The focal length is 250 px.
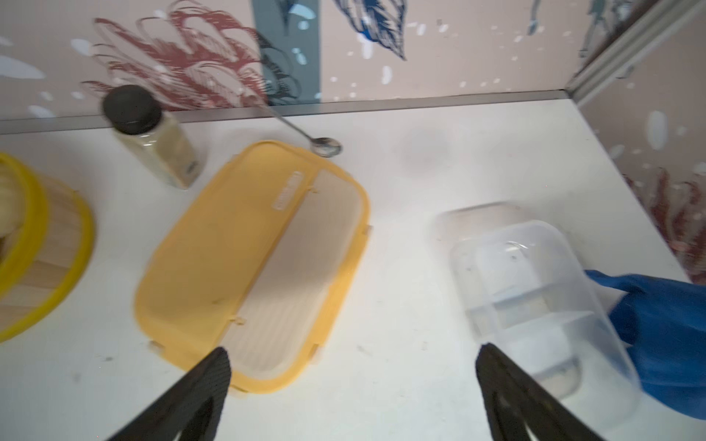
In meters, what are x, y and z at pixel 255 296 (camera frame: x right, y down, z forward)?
(-0.076, 0.059, 0.195)

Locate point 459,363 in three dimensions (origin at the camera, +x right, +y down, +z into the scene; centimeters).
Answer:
(12.6, 16.0, 28.7)

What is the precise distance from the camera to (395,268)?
1.037 ft

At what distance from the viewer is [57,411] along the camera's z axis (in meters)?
0.215

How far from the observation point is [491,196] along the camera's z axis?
0.386 meters

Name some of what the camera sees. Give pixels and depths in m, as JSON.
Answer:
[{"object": "closed yellow lunch box", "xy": [252, 263], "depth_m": 0.204}]

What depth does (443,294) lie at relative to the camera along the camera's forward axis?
12.37 inches

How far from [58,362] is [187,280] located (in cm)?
16.7

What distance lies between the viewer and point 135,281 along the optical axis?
261 mm

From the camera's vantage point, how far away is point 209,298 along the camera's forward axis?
0.189 m

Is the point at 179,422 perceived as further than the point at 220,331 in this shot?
No

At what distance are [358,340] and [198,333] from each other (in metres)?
0.162

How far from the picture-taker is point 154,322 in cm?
18.0

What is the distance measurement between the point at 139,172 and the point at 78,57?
0.139 m

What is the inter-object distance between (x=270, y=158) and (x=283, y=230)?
7.1 cm

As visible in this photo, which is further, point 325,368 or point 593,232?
point 593,232

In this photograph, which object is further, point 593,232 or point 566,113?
point 566,113

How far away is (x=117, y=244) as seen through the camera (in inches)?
10.64
